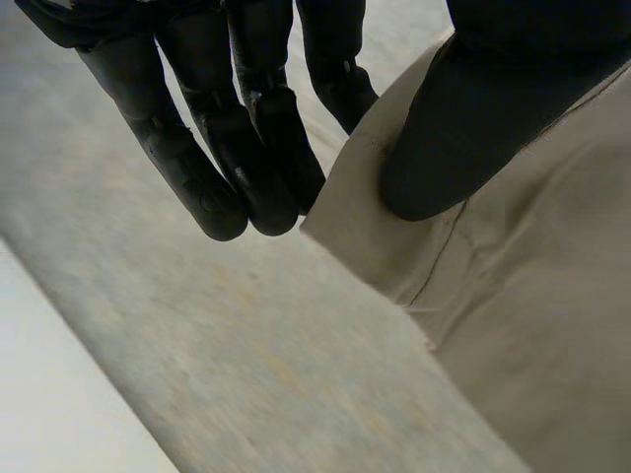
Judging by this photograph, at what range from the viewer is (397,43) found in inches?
27.02

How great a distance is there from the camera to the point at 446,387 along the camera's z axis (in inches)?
23.05

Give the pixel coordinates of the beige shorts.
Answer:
(532, 326)

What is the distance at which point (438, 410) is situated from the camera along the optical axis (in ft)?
1.909

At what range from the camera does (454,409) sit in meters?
0.579

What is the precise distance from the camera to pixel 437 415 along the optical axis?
58.0 cm

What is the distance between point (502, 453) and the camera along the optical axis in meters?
0.554

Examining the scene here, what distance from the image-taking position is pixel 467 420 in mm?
573
